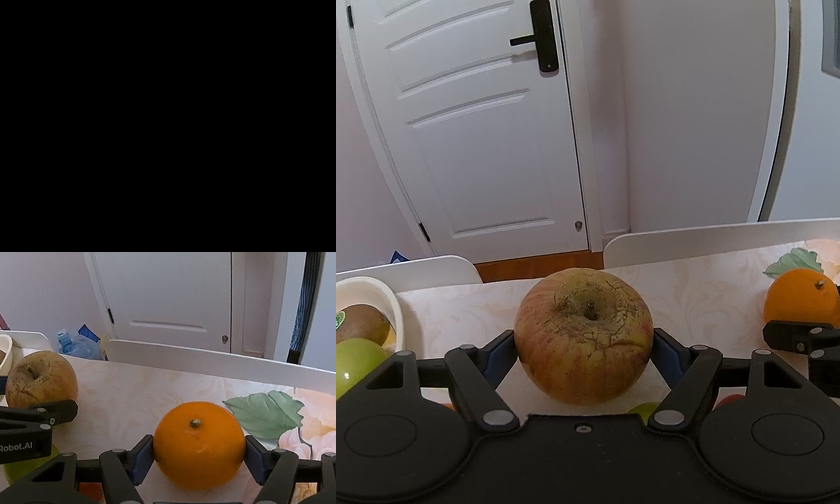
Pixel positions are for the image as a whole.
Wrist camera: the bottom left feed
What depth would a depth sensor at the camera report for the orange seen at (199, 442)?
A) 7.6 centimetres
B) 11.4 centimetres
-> B
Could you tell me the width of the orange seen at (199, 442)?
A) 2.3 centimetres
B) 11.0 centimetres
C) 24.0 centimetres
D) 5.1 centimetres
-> D
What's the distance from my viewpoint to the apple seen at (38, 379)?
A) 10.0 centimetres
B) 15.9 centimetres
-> B
